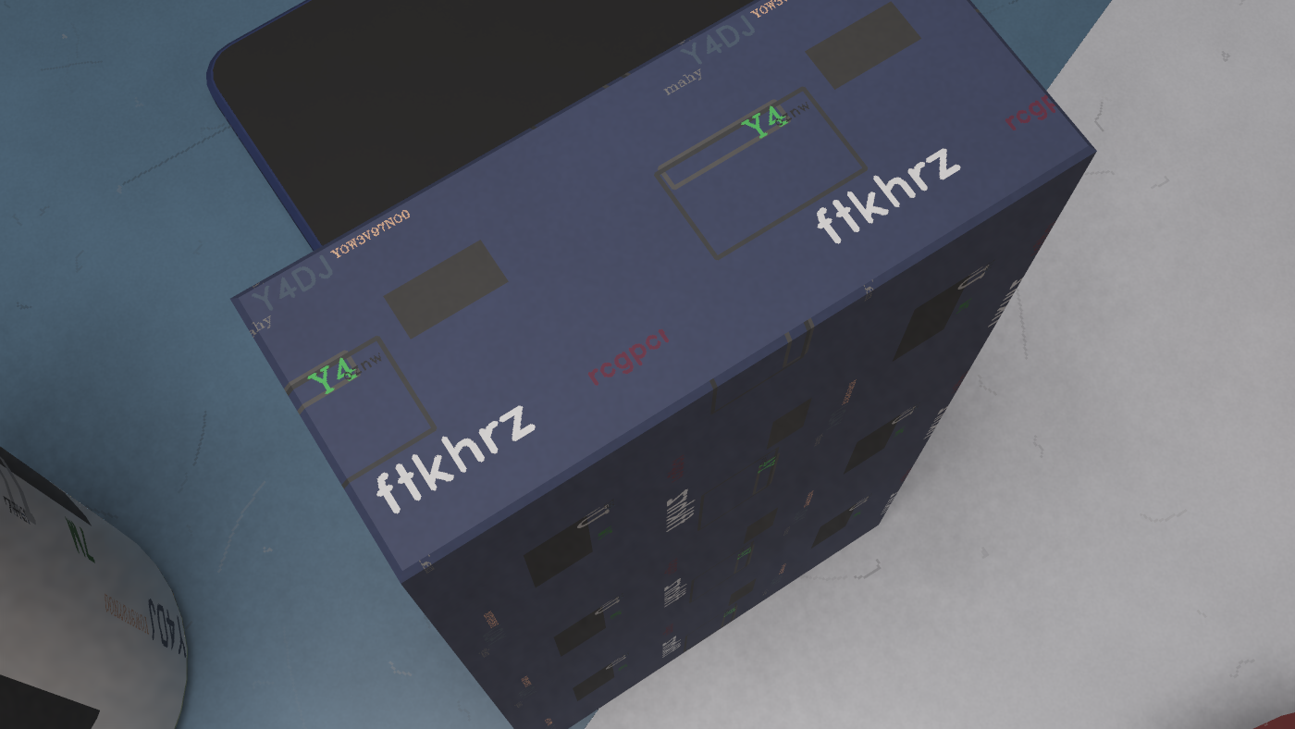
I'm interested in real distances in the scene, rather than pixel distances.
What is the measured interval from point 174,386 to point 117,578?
70mm

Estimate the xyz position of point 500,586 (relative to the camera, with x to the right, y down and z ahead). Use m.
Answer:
(-0.017, 0.026, 0.174)

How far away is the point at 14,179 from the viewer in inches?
14.00

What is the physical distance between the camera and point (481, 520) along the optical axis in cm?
15.0

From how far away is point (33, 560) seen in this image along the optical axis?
236mm

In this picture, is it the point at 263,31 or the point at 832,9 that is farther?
the point at 263,31

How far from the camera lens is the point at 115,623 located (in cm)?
27.1

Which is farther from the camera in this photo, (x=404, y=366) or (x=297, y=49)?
(x=297, y=49)

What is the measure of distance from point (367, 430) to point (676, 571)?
88 millimetres

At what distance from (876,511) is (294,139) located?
6.21 inches

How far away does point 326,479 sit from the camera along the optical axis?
33.1cm

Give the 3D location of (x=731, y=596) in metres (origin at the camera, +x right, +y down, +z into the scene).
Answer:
(0.016, 0.044, 0.287)

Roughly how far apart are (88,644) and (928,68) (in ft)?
0.57

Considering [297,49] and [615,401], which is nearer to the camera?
[615,401]

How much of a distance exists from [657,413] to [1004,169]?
4.7 centimetres

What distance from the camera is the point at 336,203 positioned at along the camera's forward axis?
1.128 feet

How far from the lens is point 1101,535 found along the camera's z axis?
32.6cm

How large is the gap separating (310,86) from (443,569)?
0.23 meters

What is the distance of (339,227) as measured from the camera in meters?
0.34

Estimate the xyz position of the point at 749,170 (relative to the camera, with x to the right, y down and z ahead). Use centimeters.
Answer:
(1.1, -2.1, 16.3)

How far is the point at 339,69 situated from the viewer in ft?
1.17
